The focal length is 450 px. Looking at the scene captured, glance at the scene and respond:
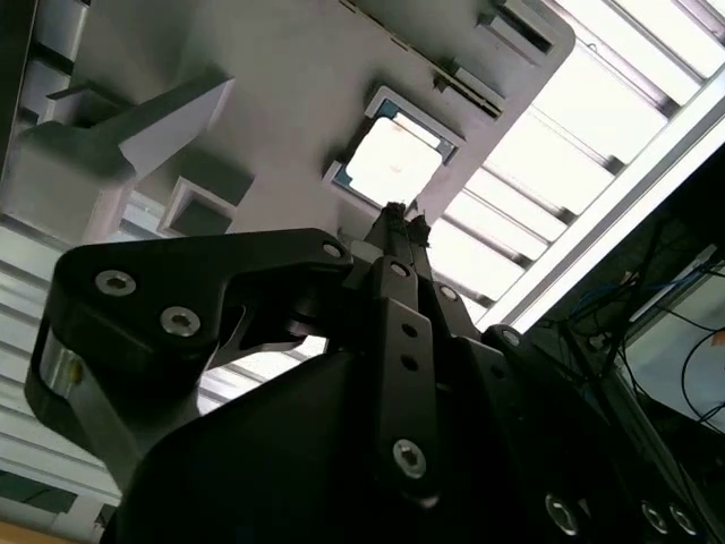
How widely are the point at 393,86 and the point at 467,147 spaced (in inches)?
2.12

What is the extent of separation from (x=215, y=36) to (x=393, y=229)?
6.15 inches

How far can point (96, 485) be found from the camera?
17.87 inches

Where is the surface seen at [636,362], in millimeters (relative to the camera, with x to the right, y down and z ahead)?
(791, 265, 1278)

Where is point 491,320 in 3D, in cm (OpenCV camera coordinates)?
(9.6, 3.7, 33.1)

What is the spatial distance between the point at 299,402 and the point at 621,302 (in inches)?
52.63

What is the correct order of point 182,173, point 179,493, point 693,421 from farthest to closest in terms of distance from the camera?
point 693,421, point 182,173, point 179,493

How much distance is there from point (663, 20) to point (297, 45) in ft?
0.615

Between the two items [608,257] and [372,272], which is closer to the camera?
[372,272]

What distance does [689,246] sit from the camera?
113.2cm

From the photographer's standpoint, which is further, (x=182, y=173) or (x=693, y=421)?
(x=693, y=421)

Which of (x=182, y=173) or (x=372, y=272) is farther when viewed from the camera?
(x=182, y=173)

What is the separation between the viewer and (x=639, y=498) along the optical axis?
80 mm

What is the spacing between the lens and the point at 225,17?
0.225 metres

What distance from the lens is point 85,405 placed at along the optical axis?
2.89 inches

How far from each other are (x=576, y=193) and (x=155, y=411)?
10.81 inches

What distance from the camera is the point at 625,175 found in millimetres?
270

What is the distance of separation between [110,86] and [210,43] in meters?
0.063

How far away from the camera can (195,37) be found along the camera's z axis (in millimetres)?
231

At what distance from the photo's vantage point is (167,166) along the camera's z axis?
26.8 cm

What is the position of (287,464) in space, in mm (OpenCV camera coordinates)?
(-10, 27, 62)

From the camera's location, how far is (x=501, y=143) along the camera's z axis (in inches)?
10.30

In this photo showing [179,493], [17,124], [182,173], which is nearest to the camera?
[179,493]
